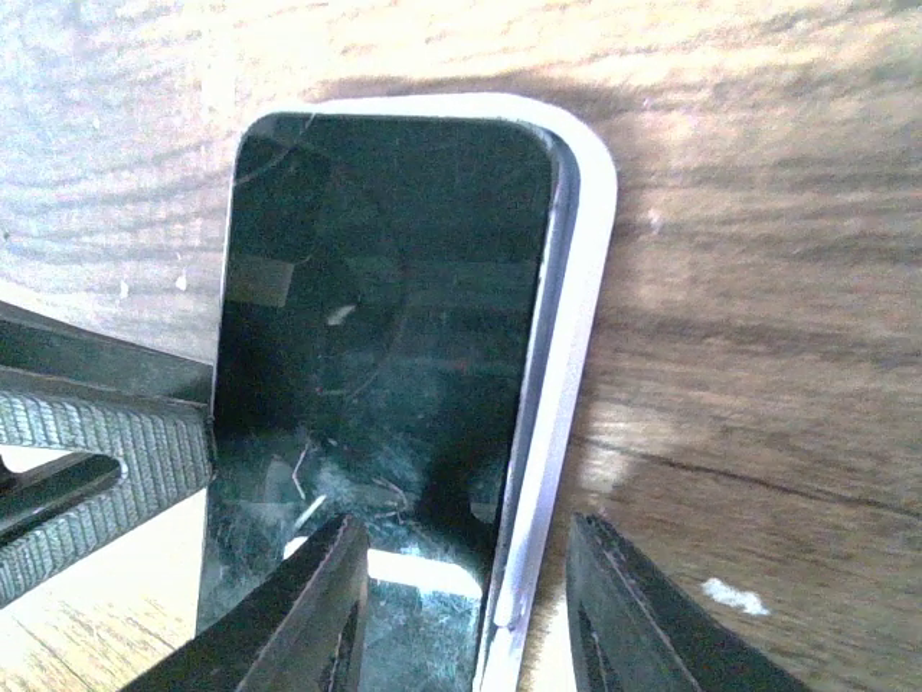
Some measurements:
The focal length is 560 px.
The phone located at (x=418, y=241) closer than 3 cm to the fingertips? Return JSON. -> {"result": false}
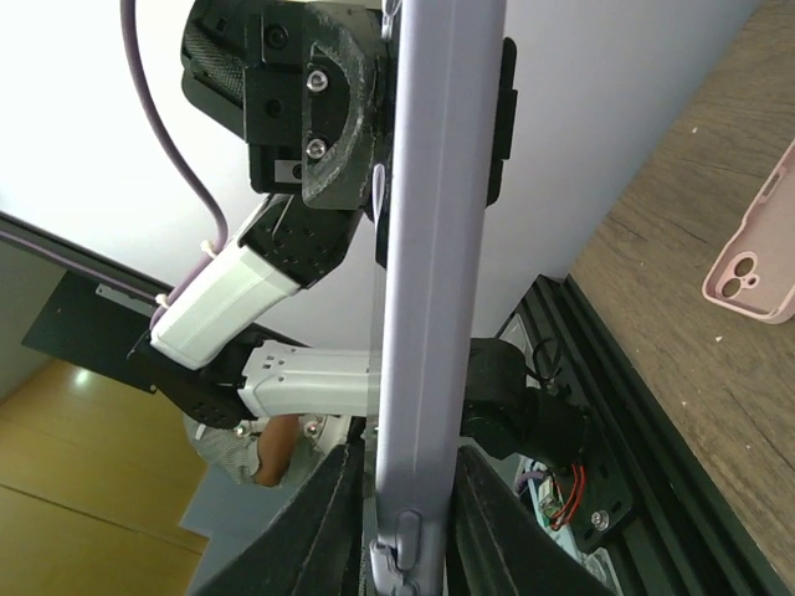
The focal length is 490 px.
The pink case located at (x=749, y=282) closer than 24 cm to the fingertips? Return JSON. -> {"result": false}
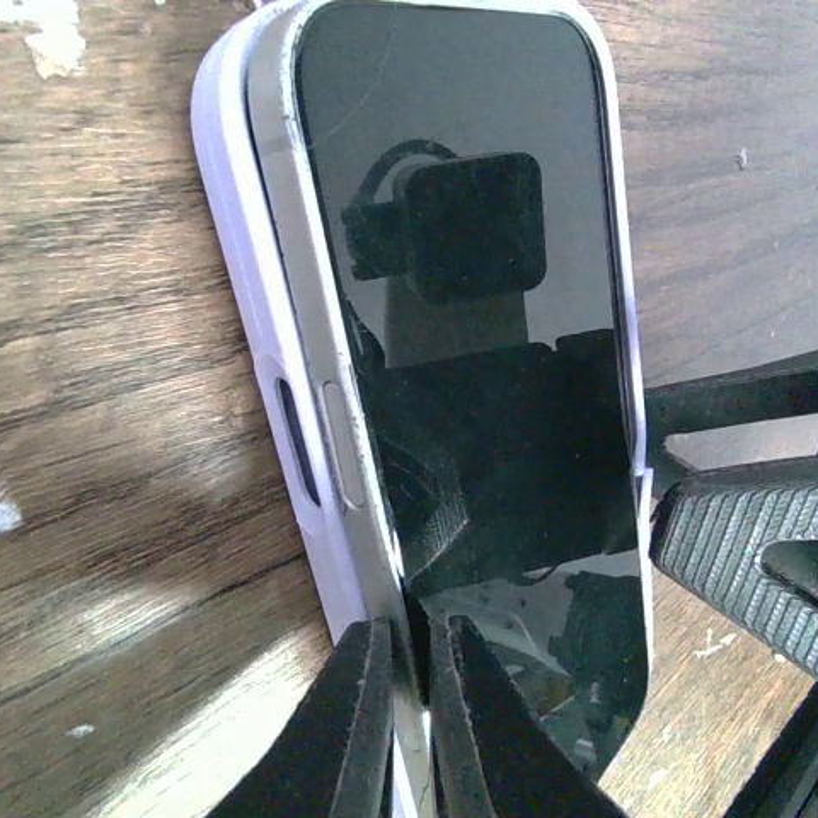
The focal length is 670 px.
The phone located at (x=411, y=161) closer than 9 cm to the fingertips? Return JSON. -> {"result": true}
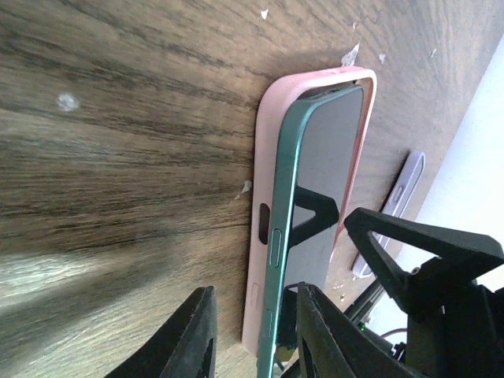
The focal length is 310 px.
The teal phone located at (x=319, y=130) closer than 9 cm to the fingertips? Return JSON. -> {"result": true}
